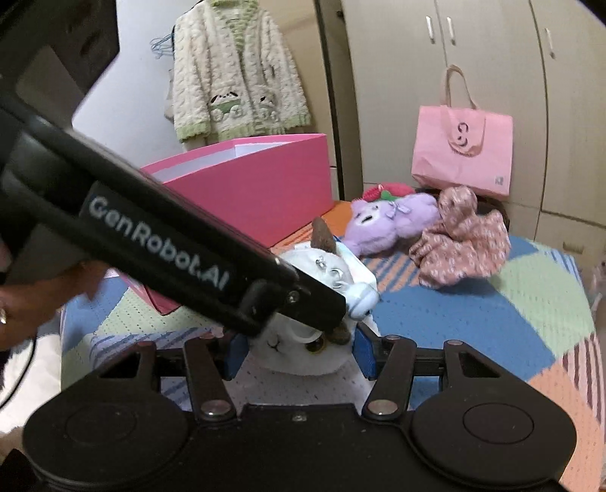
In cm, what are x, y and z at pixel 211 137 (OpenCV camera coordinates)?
(-31.0, -45.1, 91.3)

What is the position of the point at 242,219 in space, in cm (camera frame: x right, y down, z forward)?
(-5.5, -4.3, 27.3)

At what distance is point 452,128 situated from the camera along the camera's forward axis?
682mm

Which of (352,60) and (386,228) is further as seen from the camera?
(352,60)

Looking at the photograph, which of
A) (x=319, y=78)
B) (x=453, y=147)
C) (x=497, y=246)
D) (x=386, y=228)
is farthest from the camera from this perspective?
(x=319, y=78)

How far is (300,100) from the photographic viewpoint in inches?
39.49

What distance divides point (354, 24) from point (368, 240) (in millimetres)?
961

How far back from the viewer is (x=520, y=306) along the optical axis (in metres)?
0.17

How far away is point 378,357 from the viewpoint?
0.10 m

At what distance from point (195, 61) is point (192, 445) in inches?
42.19

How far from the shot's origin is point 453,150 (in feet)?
2.26

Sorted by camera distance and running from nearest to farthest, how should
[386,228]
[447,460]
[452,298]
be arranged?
[447,460] → [452,298] → [386,228]

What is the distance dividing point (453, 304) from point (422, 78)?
873 millimetres

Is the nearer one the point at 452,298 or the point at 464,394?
the point at 464,394

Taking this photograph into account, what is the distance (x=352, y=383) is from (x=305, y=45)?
128.9 centimetres

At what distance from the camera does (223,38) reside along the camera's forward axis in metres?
0.76

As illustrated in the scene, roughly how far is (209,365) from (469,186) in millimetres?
829

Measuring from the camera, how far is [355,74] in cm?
83.5

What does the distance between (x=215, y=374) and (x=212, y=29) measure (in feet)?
3.72

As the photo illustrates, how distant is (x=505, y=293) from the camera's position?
0.19m

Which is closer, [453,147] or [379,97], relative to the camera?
[453,147]

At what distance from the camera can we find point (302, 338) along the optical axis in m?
0.13

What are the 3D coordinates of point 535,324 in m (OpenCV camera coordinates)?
(0.182, 0.047, 0.155)
